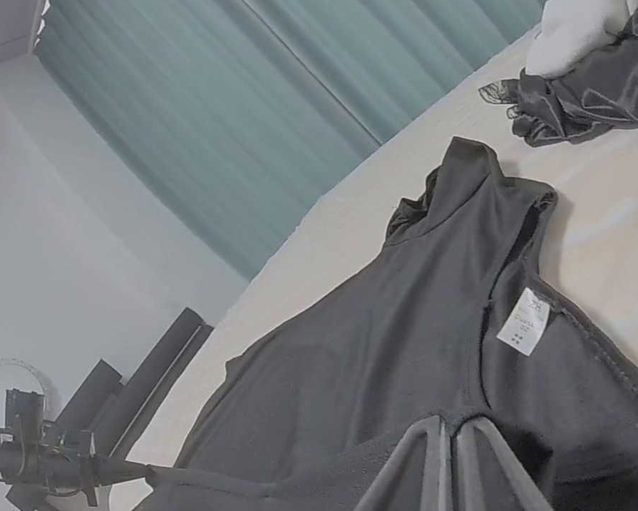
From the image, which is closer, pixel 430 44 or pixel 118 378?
pixel 430 44

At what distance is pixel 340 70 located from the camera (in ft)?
5.49

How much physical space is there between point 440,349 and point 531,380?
76 mm

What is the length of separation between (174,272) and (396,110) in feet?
6.17

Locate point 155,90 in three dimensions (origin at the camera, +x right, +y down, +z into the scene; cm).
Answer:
(-105.1, -96.4, 217.1)

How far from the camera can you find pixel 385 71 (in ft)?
5.18

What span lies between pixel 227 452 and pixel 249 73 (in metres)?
1.89

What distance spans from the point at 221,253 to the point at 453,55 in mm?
2114

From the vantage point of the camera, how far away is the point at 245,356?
0.61 metres

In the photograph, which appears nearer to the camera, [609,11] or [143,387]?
[609,11]

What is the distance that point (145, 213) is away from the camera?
2.67 meters

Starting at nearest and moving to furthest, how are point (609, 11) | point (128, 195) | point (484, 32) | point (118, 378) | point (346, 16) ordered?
1. point (609, 11)
2. point (484, 32)
3. point (346, 16)
4. point (118, 378)
5. point (128, 195)

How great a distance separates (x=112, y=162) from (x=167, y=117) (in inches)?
27.87

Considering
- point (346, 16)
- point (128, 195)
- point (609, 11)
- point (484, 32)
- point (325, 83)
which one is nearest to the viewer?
point (609, 11)

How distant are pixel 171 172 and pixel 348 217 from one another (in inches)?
81.40

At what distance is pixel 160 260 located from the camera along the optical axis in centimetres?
264.0

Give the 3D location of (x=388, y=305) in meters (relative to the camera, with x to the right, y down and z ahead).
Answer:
(0.059, 0.044, 0.320)

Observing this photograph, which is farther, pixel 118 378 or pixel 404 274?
pixel 118 378

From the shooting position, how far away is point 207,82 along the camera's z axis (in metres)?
2.00

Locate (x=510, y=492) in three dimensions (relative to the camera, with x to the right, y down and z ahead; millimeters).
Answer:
(33, 46, 57)

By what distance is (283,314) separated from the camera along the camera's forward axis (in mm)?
659

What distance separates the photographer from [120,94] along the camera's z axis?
7.564 feet

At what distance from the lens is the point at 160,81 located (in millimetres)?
2120
